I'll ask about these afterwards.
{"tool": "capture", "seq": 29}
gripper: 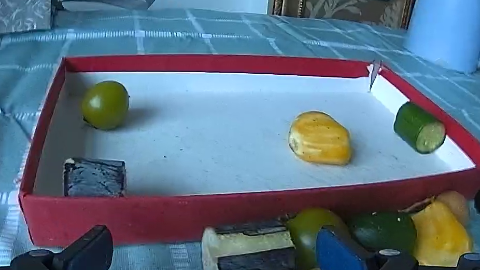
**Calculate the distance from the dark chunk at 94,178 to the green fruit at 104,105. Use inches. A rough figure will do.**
4

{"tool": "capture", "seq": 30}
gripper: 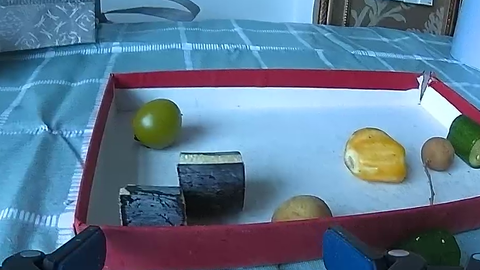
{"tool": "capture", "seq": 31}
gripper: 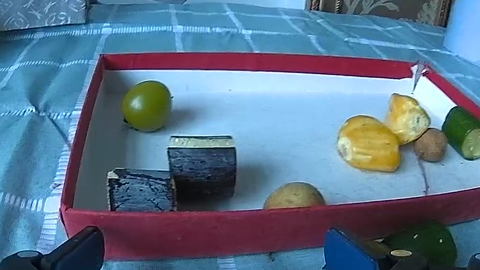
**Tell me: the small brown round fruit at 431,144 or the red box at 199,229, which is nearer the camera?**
red box

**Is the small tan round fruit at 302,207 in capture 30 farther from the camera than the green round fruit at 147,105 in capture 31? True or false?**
false

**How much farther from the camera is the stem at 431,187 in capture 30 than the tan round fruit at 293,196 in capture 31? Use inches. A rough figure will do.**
3

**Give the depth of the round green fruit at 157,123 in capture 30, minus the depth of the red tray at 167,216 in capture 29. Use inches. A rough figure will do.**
3

